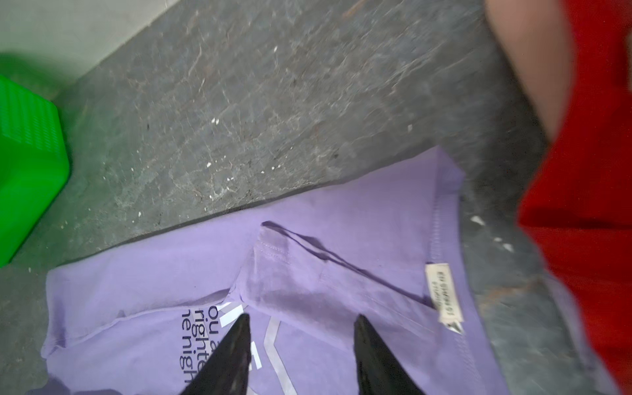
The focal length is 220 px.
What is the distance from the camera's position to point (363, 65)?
0.701 ft

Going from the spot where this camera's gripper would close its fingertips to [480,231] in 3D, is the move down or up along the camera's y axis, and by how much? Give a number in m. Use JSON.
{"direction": "up", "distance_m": 0.027}

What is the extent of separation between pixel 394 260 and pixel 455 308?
0.051 meters

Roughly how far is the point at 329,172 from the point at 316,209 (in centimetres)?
3.5

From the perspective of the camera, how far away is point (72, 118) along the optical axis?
42.7 cm

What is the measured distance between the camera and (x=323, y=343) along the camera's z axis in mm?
199

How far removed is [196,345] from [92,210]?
289 mm

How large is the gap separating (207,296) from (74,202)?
1.106 feet

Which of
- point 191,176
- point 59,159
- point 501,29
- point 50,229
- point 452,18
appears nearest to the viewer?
point 501,29

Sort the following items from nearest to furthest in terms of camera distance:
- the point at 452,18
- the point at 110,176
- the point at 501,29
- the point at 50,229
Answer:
the point at 501,29
the point at 452,18
the point at 110,176
the point at 50,229

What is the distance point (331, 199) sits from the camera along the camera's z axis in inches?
8.30

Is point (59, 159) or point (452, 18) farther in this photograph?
point (59, 159)

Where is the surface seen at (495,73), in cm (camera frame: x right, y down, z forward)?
(15.0, -9.0, 17.2)

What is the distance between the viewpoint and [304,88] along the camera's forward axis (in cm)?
23.6

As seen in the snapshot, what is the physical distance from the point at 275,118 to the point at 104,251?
0.330 meters

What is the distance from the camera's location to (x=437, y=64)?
0.618 ft

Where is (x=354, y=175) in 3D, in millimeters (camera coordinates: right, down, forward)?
(48, -20, 205)

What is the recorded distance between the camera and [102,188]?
361 millimetres

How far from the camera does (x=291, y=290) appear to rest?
0.703 ft

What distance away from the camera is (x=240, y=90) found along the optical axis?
0.271 m

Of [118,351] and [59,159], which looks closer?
[118,351]

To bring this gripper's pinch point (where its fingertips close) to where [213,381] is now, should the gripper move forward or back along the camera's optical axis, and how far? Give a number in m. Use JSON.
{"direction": "back", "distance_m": 0.034}

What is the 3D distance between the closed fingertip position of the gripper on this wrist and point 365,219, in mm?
122

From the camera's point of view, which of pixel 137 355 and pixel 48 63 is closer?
pixel 137 355

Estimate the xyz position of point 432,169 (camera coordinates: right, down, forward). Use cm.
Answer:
(10.7, -2.2, 18.1)

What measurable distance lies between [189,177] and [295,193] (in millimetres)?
153

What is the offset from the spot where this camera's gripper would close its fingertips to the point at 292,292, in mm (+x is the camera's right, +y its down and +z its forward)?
(-9, 35, 120)
